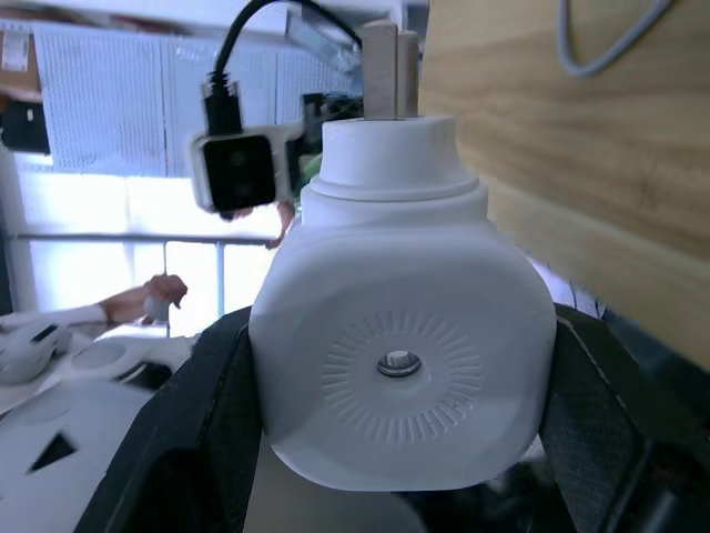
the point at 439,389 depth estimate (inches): 3.3
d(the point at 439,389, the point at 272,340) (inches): 1.3
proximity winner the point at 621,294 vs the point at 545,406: point at 545,406
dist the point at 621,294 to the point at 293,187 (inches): 9.3
